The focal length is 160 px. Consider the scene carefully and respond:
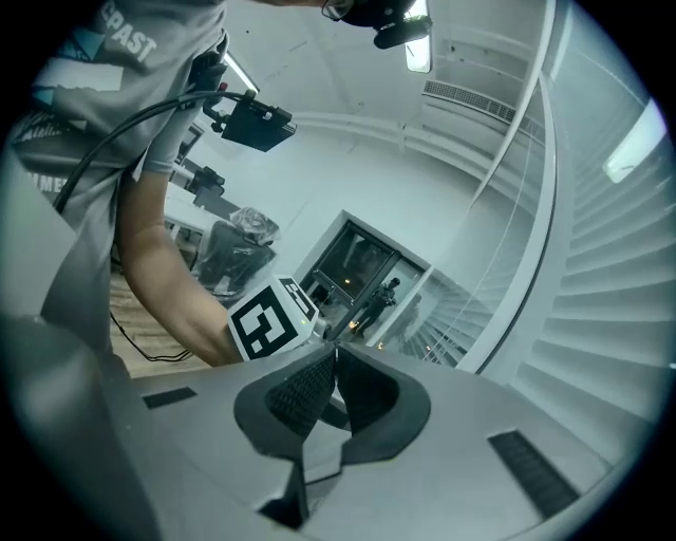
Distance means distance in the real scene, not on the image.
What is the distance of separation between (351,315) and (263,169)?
3.27 m

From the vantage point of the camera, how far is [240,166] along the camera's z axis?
10.453ft

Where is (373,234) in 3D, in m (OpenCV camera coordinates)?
(0.444, -0.427, 2.091)

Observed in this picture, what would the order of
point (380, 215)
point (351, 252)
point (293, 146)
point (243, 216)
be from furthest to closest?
point (293, 146)
point (351, 252)
point (380, 215)
point (243, 216)

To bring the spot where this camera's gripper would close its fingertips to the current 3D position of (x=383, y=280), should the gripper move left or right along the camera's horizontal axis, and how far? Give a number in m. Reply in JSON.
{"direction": "right", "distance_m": 0.576}

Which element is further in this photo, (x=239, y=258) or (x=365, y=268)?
(x=365, y=268)

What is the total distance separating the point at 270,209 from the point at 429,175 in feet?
8.13

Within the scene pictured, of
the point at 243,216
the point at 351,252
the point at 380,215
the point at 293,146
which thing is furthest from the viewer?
the point at 293,146

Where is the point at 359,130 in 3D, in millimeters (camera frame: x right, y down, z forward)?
(283, -1983, 1916)

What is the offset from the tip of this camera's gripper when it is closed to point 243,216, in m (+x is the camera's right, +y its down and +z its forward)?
(-0.677, -0.405, 0.894)

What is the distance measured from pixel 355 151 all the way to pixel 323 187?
0.82 meters

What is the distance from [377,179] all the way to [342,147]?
39.10 inches

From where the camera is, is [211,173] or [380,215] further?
[211,173]

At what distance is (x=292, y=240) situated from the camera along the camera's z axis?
2.25 meters

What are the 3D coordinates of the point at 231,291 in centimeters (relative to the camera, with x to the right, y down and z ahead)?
(-94.1, 22.0, 122.2)

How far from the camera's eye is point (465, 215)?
152.8cm

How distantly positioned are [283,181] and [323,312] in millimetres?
2343

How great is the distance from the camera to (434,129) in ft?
4.60

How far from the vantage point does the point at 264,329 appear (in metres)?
0.12

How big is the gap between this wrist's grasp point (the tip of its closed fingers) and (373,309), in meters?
1.99

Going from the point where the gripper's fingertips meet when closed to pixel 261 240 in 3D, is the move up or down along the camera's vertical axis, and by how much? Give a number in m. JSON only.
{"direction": "up", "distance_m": 0.245}

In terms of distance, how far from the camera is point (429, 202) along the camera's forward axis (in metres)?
1.75

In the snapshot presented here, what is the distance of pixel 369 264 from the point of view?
2.11 meters

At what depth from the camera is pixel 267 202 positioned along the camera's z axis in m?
2.57

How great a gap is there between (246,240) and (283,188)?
1860mm

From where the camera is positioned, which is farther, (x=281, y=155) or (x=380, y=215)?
(x=281, y=155)

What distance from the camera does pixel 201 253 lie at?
41.26 inches
